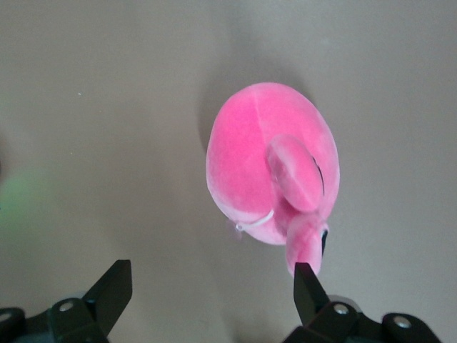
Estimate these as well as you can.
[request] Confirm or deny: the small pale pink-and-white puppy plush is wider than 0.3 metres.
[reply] nope
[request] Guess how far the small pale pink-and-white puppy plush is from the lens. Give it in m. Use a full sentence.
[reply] Relative to the camera, the small pale pink-and-white puppy plush sits at a depth of 0.223 metres.
